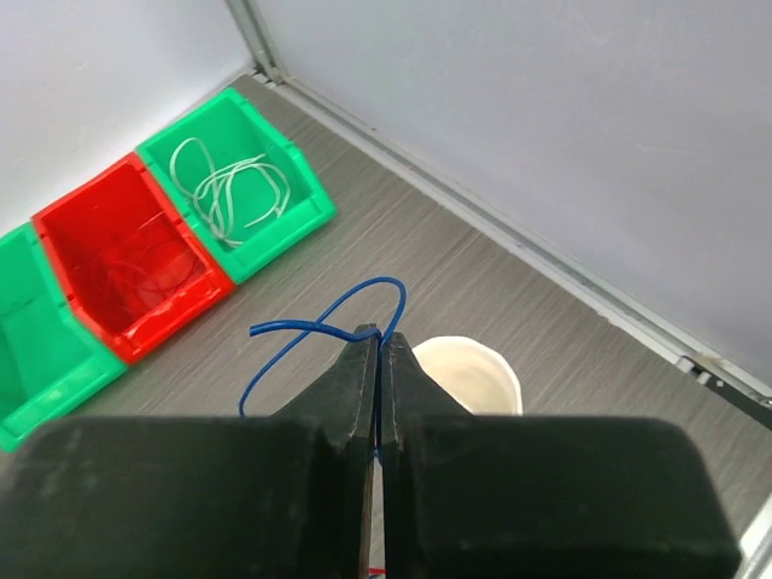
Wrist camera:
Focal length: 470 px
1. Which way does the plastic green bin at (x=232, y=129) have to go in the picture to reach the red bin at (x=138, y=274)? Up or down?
Down.
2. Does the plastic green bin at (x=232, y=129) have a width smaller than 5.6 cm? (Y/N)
N.
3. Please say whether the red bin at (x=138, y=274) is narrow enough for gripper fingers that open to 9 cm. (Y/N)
N.
